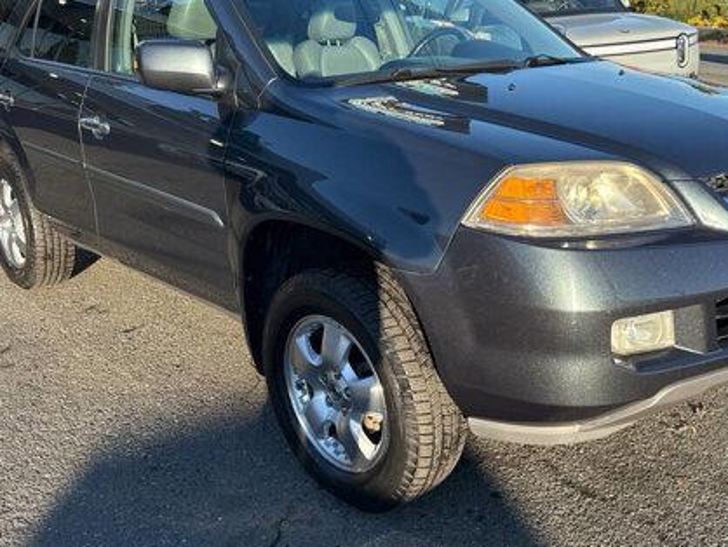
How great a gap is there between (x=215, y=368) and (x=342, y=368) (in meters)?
1.27

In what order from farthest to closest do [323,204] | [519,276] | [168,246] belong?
[168,246]
[323,204]
[519,276]

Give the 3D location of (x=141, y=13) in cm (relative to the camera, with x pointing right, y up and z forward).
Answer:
(-92, 108, 370)

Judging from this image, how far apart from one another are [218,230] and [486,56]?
1.30 metres

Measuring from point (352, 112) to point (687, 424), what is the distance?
5.77 feet

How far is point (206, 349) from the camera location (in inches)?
165

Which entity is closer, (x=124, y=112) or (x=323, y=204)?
(x=323, y=204)

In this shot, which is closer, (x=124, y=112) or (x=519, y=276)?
(x=519, y=276)

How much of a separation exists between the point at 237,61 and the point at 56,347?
6.22 ft

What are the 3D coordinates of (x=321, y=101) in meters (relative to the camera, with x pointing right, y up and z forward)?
(-0.14, 0.55, 2.85)

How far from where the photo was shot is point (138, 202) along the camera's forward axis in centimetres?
362

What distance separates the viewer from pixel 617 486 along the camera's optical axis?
9.70 ft

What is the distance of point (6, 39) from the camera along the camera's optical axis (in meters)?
4.73

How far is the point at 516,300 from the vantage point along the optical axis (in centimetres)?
227

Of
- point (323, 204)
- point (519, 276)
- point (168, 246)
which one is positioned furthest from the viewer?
point (168, 246)

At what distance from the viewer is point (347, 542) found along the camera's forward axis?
2.75 metres

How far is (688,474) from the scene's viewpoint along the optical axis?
9.86 ft

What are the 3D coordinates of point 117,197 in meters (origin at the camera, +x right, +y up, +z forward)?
(-1.03, 0.32, 3.76)

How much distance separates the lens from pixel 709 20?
31.8 metres

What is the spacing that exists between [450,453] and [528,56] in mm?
1809

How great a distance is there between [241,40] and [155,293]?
2142 mm

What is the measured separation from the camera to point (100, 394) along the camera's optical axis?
378cm
